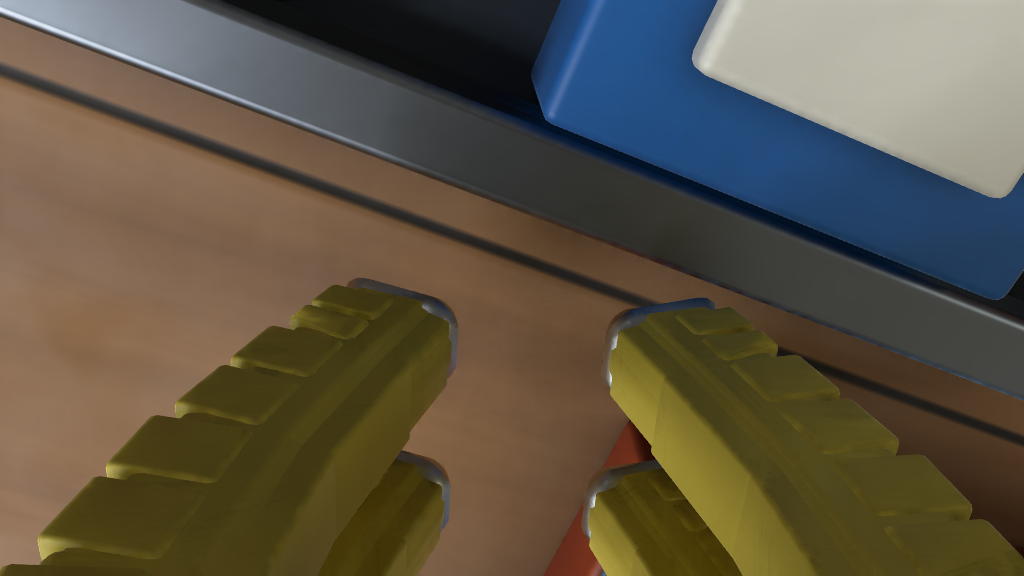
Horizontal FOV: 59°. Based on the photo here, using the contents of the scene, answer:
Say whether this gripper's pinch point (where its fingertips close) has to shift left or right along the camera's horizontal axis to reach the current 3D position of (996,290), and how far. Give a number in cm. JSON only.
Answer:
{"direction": "right", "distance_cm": 7.4}

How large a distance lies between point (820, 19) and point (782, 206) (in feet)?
0.094

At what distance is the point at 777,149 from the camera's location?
12.8 centimetres

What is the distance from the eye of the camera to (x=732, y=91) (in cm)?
12.5

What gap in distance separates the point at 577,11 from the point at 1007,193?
6.6 centimetres

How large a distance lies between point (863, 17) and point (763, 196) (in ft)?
0.093

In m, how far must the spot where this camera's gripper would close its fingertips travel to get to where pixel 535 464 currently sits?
0.056

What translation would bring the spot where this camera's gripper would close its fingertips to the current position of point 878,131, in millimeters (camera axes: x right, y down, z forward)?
(47, -44, -24)

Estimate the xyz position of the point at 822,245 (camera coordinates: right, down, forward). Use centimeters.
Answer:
(5.1, -0.7, 14.7)

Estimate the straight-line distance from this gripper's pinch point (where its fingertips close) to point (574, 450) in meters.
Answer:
0.055

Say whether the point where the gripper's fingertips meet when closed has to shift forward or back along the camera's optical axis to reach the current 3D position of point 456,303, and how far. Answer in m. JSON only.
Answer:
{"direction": "forward", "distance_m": 0.036}

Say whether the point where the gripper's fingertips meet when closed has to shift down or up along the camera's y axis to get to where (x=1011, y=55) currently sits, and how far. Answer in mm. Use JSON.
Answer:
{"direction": "up", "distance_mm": 53}

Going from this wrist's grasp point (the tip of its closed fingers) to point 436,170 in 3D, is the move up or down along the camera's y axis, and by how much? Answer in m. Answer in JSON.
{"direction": "up", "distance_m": 0.040}

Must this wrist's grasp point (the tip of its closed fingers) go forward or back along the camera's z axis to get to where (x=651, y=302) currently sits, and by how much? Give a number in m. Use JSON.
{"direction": "forward", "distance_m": 0.038}

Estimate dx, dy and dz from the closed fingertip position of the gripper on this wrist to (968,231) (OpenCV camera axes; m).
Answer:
(0.067, -0.031, -0.010)

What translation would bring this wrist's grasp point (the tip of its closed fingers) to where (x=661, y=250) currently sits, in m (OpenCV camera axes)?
(0.022, -0.029, 0.000)

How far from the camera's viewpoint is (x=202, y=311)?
0.587ft

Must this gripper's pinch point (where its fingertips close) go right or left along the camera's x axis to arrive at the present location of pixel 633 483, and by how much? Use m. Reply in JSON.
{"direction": "right", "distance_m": 0.018}

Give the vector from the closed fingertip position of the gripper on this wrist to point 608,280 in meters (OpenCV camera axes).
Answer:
(0.018, -0.024, 0.035)

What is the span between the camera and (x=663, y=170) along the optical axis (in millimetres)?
145
